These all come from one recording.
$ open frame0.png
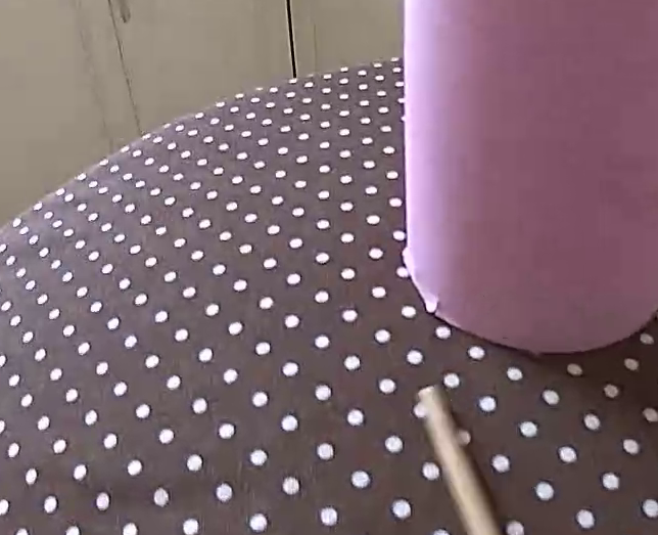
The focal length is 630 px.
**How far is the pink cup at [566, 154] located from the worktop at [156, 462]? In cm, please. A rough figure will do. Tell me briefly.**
About 13 centimeters.

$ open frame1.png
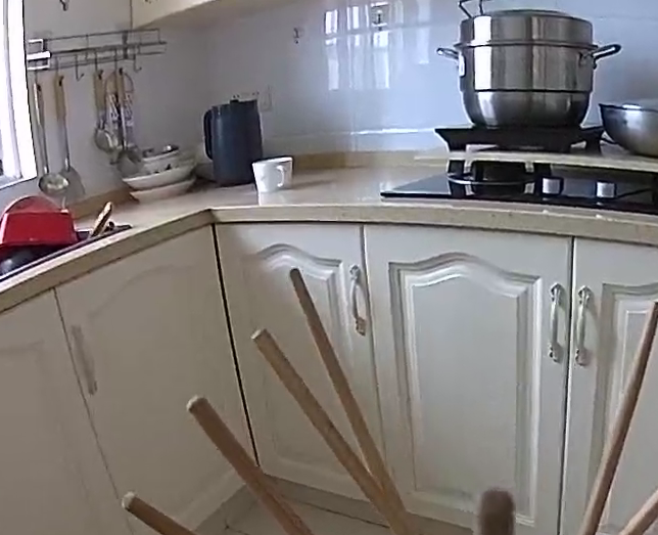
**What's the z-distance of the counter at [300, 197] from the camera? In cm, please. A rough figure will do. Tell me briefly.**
Maybe 144 centimeters.

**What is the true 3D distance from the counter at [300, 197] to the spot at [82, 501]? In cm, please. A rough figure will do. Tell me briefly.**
Looks like 82 centimeters.

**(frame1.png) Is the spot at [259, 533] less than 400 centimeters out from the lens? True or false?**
True

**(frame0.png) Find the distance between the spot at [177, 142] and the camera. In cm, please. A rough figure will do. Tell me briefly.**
Estimated at 30 centimeters.

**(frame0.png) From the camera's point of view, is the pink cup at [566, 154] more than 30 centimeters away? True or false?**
False

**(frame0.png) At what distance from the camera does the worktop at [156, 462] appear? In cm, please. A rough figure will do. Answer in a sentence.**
The worktop at [156, 462] sits about 16 centimeters away.

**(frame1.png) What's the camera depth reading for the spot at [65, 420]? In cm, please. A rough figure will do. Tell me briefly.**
Roughly 123 centimeters.

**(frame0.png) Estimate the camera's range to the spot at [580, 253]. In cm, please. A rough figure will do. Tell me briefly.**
About 15 centimeters from the camera.

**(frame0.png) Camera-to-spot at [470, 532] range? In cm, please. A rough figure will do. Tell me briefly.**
Around 14 centimeters.

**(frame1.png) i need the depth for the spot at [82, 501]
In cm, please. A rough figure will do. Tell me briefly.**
Estimated at 125 centimeters.

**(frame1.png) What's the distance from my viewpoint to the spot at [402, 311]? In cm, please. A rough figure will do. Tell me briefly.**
125 centimeters.

